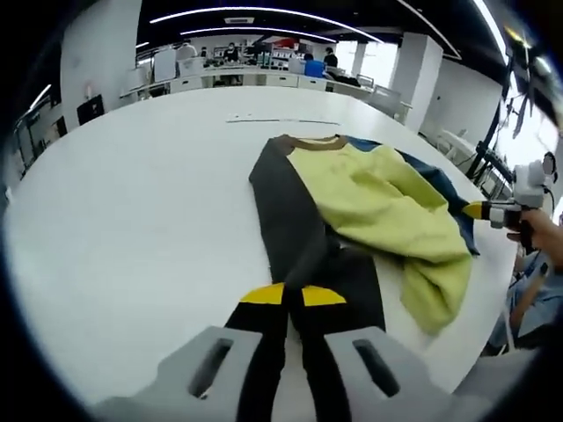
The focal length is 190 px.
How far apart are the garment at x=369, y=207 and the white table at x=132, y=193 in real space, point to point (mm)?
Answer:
310
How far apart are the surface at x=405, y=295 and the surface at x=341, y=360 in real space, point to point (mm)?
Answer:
132
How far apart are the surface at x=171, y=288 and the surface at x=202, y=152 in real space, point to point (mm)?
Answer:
224
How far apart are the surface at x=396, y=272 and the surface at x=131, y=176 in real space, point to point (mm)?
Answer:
387
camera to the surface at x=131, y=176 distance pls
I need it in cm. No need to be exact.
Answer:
22
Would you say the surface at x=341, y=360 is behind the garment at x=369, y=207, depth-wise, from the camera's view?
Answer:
No.
